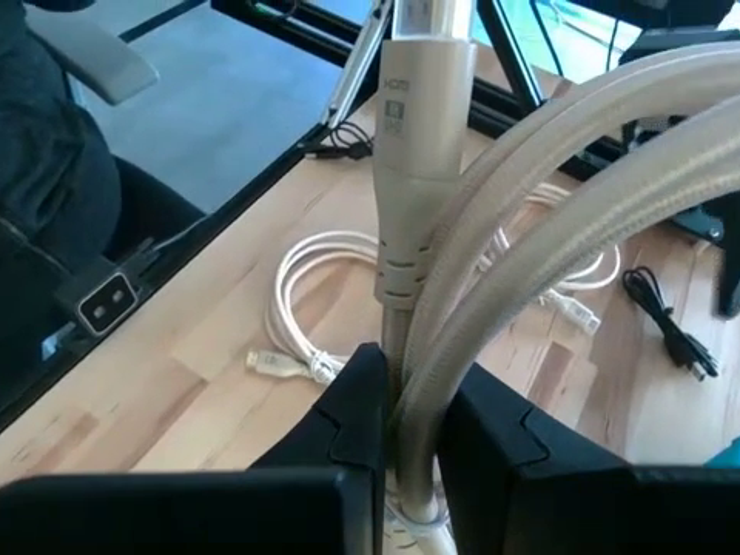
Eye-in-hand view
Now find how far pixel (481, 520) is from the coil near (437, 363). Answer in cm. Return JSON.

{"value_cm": 2.4}

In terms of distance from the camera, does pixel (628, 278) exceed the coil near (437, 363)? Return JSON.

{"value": true}

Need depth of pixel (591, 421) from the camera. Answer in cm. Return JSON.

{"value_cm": 41.1}

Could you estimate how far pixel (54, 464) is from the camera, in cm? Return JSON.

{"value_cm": 34.8}

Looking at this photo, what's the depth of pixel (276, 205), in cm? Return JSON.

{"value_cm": 50.8}

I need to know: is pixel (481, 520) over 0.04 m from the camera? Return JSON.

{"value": true}

